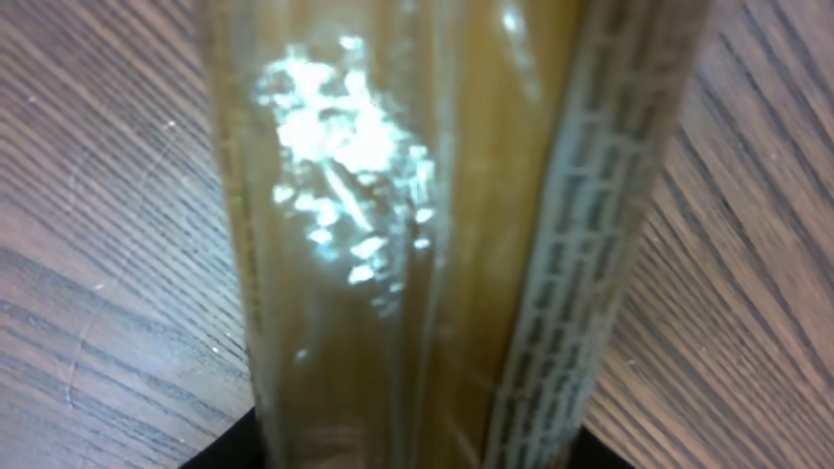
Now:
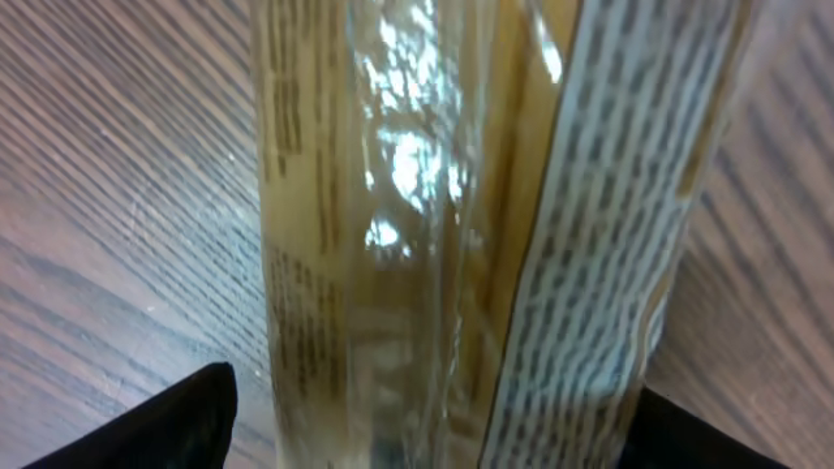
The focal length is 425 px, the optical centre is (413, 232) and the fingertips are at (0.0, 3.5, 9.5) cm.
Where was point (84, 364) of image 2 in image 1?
[33, 348]
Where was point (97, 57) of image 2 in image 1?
[18, 18]
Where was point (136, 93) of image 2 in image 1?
[63, 55]
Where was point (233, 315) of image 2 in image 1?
[186, 290]
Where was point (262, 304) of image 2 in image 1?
[215, 277]
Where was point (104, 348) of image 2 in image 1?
[54, 331]
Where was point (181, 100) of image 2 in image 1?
[113, 63]
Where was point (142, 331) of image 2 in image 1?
[92, 311]
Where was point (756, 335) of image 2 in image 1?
[705, 290]
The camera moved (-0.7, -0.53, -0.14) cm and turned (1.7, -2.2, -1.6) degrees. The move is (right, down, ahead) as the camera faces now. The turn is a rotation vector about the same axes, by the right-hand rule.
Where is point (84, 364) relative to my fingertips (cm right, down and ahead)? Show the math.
Match in image 1: (33, 348)
Lens distortion: small
Without the rotation = (33, 348) rotated by (-1.7, 2.2, 1.6) degrees = (55, 347)
Disparity in x = 55 - 84 = -29 px
Pixels from centre = 55 - 413 = -358 px
Depth = (focal length * move right - pixels from centre * move ahead) / disparity = (425 * (-0.7) - (-358) * (-0.14)) / (-29) = (-297.5 - 50.12) / (-29) = -347.62 / (-29) = 12.0 cm
Right of the camera = (x - centre x) * depth / focal length = (84 - 413) * 12.0 / 425 = -9.3 cm
Down from the camera = (y - centre y) * depth / focal length = (364 - 232) * 12.0 / 425 = 3.7 cm
From the fingertips = (right, down, depth) - fingertips = (-9.3, 3.7, 12.0) - (0.0, 3.5, 9.5) = (-9.3, 0.2, 2.5) cm
Between the fingers? no
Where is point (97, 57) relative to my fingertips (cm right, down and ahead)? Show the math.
Match in image 1: (18, 18)
Lens distortion: small
Without the rotation = (18, 18) rotated by (-1.7, 2.2, 1.6) degrees = (58, 30)
Disparity in x = 58 - 97 = -39 px
Pixels from centre = 58 - 413 = -355 px
Depth = (focal length * move right - pixels from centre * move ahead) / disparity = (425 * (-0.7) - (-355) * (-0.14)) / (-39) = (-297.5 - 49.7) / (-39) = -347.2 / (-39) = 8.9 cm
Right of the camera = (x - centre x) * depth / focal length = (97 - 413) * 8.9 / 425 = -6.6 cm
Down from the camera = (y - centre y) * depth / focal length = (57 - 232) * 8.9 / 425 = -3.7 cm
From the fingertips = (right, down, depth) - fingertips = (-6.6, -3.7, 8.9) - (0.0, 3.5, 9.5) = (-6.6, -7.2, -0.6) cm
Between the fingers? no
